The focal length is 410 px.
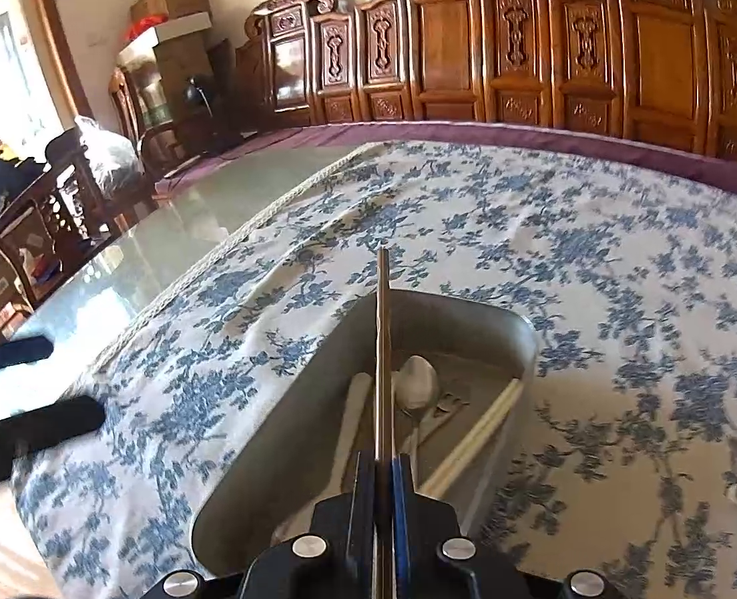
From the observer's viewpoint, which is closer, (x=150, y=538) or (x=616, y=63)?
(x=150, y=538)

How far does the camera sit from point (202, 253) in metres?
0.54

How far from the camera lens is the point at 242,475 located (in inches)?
7.71

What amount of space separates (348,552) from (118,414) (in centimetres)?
32.5

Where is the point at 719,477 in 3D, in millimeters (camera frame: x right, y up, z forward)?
(219, -99, 166)

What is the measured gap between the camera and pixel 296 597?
0.06 meters

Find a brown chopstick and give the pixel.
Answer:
[384,343]

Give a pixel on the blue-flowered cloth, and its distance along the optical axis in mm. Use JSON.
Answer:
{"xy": [653, 290], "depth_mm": 308}

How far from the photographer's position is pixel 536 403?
0.809 ft

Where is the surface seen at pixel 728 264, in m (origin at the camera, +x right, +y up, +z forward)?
(0.385, 0.059, 0.318)

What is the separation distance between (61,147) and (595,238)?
4.311ft

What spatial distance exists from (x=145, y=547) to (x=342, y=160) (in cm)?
65.0

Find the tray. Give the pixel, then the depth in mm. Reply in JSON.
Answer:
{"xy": [523, 343], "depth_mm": 239}

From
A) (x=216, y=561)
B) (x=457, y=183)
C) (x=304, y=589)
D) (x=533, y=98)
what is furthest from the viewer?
(x=533, y=98)

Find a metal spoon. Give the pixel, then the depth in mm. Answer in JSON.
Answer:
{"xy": [419, 383], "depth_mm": 261}

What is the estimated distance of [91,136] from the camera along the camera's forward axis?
1584mm

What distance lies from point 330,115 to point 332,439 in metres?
1.56

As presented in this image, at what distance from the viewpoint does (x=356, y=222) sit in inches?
19.55

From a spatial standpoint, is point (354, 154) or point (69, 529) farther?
point (354, 154)

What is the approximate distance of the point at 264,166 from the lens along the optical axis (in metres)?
0.83

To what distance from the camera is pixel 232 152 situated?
1535 mm
